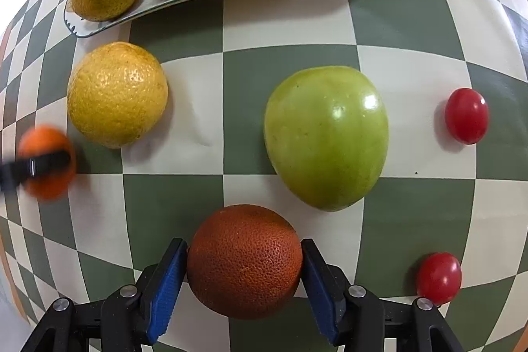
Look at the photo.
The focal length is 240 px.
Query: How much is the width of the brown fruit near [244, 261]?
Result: 1.9 inches wide.
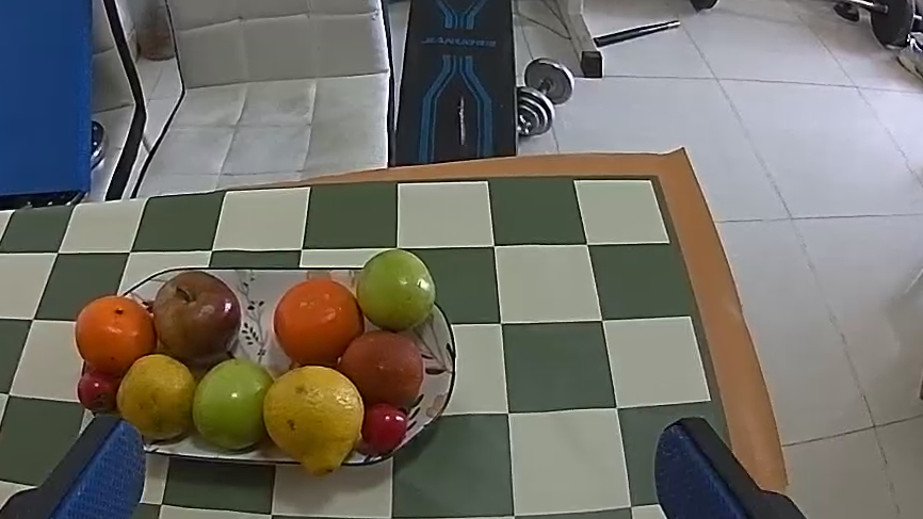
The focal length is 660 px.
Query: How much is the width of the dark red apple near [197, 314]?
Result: 2.4 inches wide.
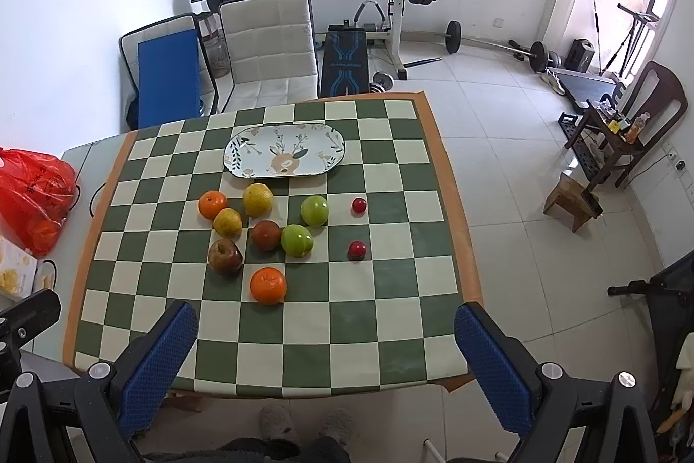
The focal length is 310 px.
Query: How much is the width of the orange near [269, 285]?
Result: 2.5 inches wide.
